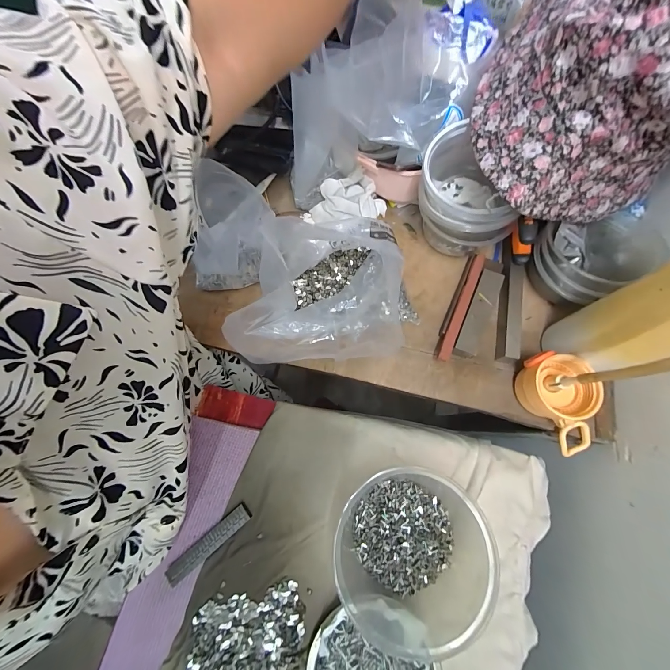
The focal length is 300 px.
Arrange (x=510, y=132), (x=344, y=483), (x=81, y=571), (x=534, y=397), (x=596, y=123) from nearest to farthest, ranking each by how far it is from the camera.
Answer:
1. (x=81, y=571)
2. (x=596, y=123)
3. (x=510, y=132)
4. (x=534, y=397)
5. (x=344, y=483)

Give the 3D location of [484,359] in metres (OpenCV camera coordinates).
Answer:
(0.179, 0.029, 0.355)

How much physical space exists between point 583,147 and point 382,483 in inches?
14.55

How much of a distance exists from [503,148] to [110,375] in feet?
1.226

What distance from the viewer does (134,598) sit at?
310mm

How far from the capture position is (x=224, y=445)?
1.175 ft

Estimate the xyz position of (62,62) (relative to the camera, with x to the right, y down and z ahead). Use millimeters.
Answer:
(-126, -126, 137)

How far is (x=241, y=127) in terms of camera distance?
1.379 ft

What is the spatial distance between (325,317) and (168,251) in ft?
0.526

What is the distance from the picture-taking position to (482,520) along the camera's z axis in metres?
0.270

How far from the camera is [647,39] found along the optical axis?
0.189m

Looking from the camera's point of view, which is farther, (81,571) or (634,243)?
(634,243)

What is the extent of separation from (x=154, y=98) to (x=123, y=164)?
4.4cm

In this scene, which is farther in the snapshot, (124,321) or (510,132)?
(510,132)

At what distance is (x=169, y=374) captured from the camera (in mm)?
203

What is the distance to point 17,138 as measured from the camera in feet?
0.417

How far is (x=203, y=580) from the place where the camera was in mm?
313

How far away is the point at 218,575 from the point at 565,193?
52.5cm

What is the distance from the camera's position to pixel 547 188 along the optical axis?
0.273m

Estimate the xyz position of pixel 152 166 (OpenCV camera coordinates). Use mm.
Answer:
(-114, -104, 184)

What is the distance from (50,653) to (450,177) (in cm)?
143.2

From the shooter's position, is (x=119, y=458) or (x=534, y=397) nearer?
(x=119, y=458)

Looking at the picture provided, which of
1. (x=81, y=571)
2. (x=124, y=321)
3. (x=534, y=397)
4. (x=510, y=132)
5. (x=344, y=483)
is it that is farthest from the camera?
(x=344, y=483)
